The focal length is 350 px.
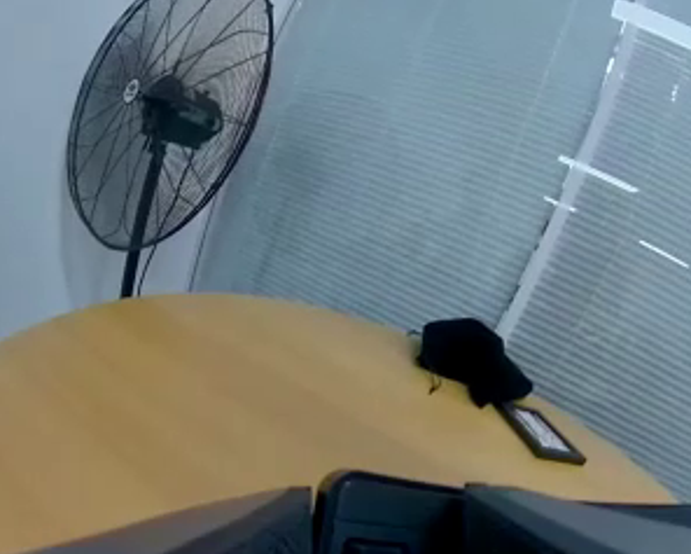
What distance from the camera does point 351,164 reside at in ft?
3.469

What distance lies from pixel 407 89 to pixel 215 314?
0.831 m

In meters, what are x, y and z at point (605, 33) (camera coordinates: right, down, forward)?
(0.664, -0.682, 0.711)

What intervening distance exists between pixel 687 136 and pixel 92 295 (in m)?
1.839

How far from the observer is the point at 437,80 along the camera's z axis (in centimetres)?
93.2

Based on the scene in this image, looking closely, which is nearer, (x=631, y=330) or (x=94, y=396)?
(x=94, y=396)

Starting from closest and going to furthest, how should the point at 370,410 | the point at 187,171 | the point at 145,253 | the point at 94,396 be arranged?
the point at 94,396 → the point at 370,410 → the point at 187,171 → the point at 145,253

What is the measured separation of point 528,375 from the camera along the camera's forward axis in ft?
2.659

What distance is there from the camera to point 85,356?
12.58 inches

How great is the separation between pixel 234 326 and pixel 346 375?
18.9 centimetres

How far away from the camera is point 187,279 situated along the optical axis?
1.361 m

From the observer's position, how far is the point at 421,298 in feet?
3.122

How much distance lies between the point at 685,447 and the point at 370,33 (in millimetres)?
1514

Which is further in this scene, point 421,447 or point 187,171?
point 187,171

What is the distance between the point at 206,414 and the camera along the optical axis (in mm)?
312

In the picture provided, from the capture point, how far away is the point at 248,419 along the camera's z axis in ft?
1.077

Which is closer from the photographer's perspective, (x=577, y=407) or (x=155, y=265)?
(x=577, y=407)

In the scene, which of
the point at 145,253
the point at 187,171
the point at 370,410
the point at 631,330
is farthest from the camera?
the point at 145,253

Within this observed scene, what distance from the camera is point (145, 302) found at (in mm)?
496

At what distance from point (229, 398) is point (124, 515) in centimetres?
17.6

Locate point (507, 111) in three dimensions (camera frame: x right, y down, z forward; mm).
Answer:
(416, -452, 845)

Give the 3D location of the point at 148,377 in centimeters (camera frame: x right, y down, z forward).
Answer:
(-20.3, 9.7, 33.1)

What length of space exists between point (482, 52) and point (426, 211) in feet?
1.593
